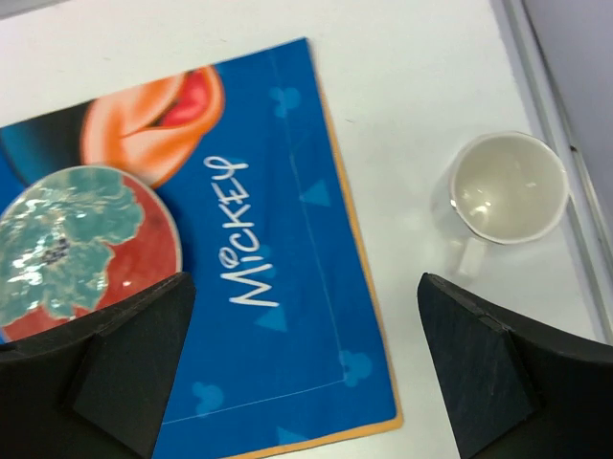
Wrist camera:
Would you mind estimating how wide the white mug at (508, 192) is? (Unit: m) Format: JSON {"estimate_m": 0.078}
From this vantage point, how far off is the white mug at (508, 192)? (Unit: m) Format: JSON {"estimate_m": 0.311}
